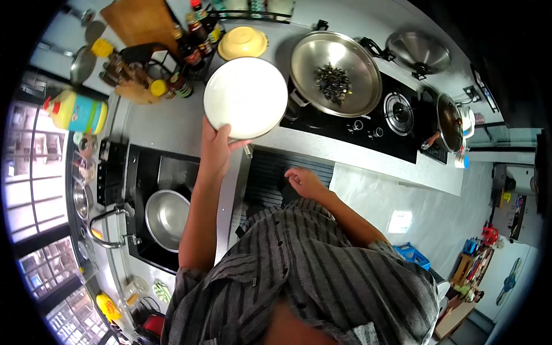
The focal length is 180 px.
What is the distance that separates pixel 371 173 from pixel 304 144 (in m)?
1.144

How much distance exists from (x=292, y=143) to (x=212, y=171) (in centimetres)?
40.3

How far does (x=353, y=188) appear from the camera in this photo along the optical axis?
60.00 inches

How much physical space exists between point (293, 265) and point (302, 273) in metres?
0.030

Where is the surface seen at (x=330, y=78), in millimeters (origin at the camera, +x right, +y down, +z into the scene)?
(201, -362, 579)

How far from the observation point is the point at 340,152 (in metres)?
0.682

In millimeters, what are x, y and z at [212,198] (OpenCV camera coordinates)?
(-132, 49, 341)

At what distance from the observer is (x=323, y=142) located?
0.670 m

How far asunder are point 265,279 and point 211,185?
19.9 cm

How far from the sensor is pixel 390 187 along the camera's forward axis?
1.552 m

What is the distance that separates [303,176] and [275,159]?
3.157 feet

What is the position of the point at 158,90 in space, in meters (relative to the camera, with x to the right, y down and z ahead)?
(-0.458, -0.324, 0.509)

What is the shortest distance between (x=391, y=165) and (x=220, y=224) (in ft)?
2.656

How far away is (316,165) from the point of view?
147.8 cm

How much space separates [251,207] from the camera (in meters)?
1.403

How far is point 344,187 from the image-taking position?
1.512 metres

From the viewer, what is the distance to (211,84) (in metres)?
0.323

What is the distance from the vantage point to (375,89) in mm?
532
